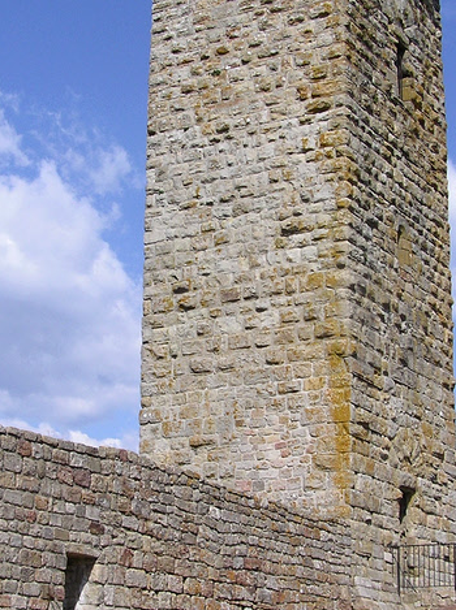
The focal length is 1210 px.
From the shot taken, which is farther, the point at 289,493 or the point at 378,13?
the point at 378,13

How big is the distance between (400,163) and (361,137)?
1194 millimetres

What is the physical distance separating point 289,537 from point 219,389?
261 centimetres

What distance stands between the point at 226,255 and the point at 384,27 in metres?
4.14

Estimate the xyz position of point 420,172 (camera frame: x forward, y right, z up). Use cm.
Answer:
(1695, 269, 186)

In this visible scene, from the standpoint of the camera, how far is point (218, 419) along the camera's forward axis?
14786 mm

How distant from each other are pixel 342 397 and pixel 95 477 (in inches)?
174

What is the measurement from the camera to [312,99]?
50.3ft

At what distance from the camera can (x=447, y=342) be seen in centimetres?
1687

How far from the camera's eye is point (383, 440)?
48.3 ft

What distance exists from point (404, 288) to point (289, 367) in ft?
7.62

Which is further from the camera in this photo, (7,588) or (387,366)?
(387,366)

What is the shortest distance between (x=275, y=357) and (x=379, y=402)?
1.40 m

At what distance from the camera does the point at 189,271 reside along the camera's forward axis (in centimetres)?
1558

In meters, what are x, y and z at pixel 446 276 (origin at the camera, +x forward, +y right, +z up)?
(17.13, 3.09, 0.41)

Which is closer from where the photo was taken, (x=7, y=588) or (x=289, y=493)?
(x=7, y=588)

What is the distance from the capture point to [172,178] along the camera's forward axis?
633 inches

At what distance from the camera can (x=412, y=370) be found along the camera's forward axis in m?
15.7

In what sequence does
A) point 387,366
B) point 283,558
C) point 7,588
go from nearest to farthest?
1. point 7,588
2. point 283,558
3. point 387,366

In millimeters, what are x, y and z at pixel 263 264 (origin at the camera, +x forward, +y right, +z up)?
(15038, 445, 502)

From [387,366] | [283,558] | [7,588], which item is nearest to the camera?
[7,588]

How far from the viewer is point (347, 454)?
13.9m

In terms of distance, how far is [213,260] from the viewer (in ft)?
50.6
